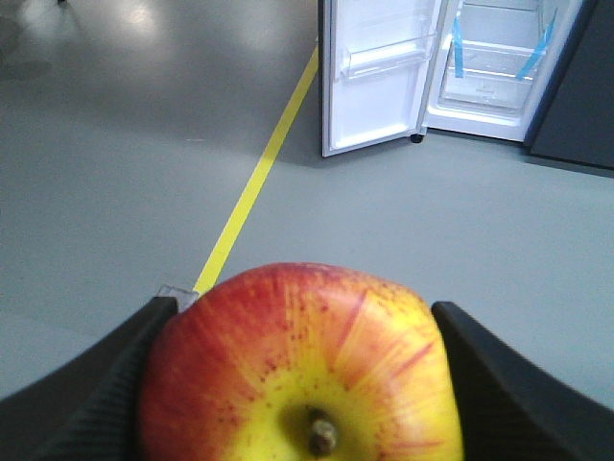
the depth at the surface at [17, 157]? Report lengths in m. 1.8 metres
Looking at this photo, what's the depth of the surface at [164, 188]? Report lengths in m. 1.7 metres
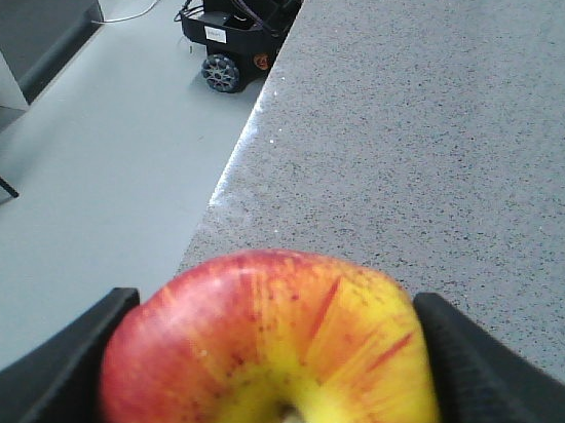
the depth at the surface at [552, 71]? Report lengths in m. 0.7 metres
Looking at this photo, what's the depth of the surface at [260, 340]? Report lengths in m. 0.1 metres
